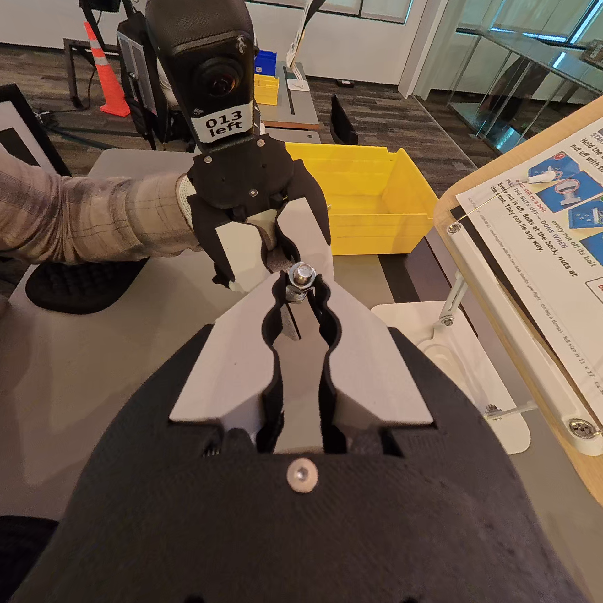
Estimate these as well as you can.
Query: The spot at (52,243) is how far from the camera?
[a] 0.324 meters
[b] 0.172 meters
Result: [a]
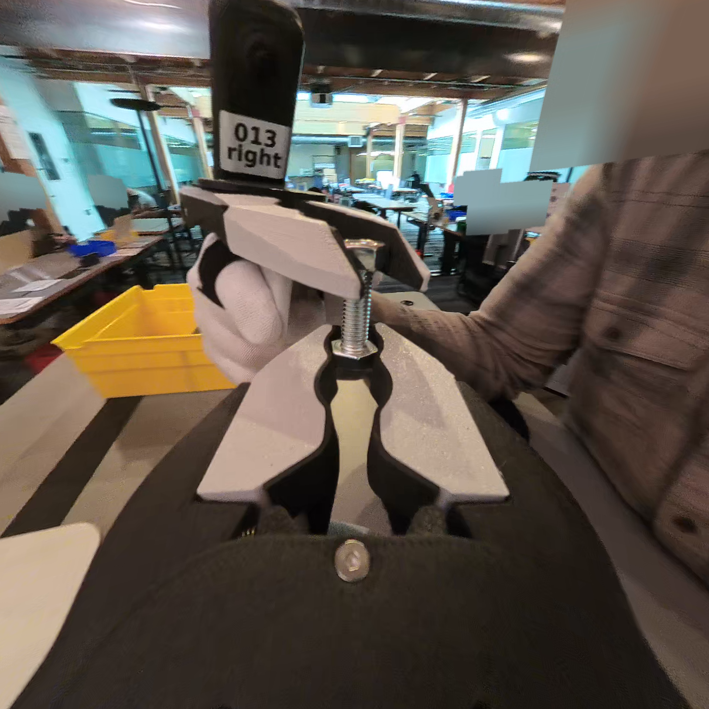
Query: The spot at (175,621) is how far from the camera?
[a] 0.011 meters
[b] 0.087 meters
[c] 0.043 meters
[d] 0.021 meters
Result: [c]
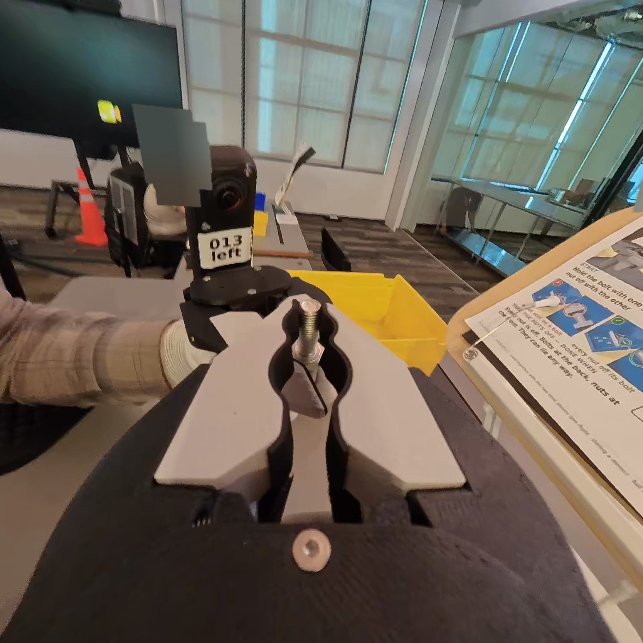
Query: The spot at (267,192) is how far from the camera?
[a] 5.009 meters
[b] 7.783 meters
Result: [a]
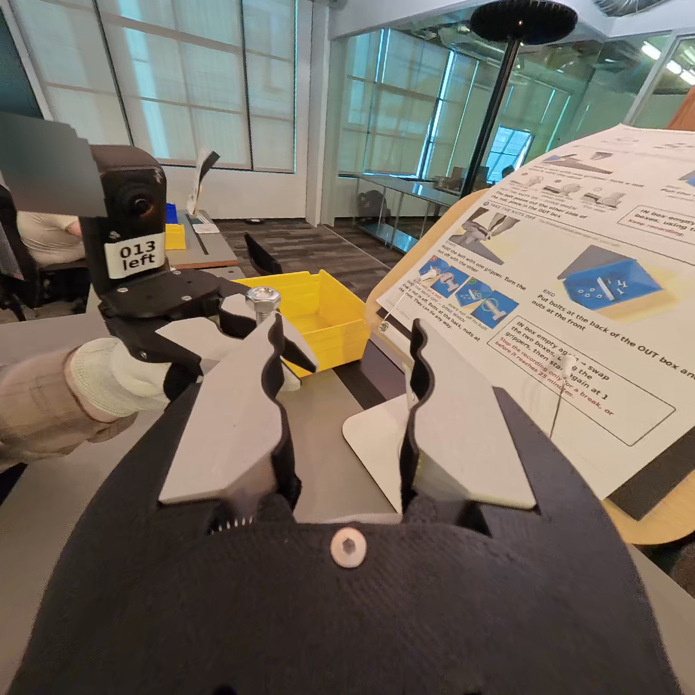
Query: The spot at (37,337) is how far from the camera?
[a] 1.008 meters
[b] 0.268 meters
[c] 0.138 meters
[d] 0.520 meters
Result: [d]
